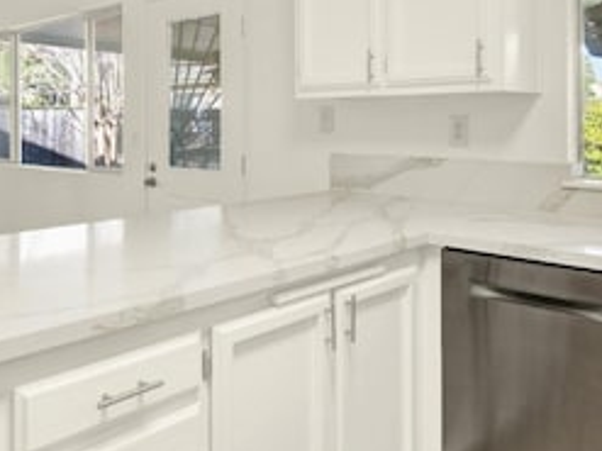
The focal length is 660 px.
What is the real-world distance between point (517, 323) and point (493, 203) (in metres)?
0.74

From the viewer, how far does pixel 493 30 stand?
208cm

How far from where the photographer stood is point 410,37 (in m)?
2.27

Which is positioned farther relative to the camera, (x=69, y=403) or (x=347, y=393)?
(x=347, y=393)

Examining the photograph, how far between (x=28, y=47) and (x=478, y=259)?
461 centimetres

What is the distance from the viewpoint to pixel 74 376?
120cm

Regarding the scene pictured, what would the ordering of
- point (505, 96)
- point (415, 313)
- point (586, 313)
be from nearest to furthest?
1. point (586, 313)
2. point (415, 313)
3. point (505, 96)

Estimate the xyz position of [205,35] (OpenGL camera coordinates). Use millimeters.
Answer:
(-537, 1084, -3612)

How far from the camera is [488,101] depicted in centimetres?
247

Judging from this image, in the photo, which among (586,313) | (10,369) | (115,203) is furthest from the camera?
(115,203)

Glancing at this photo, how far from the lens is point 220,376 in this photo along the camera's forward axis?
147 cm

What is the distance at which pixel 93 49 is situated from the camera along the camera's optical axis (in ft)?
14.8

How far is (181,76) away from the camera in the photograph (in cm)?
381

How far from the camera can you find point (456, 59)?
2178 mm

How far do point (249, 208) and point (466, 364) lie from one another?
0.95 meters

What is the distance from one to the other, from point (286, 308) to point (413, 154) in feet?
4.31

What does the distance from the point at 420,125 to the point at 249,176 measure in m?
1.09

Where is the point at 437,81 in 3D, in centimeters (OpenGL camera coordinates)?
(47, 50, -223)

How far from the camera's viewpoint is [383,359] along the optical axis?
76.6 inches

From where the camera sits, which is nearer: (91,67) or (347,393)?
(347,393)

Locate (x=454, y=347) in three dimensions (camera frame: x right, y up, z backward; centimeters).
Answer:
(44, -33, -198)

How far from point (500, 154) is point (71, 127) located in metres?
3.46

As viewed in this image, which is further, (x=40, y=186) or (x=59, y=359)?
(x=40, y=186)
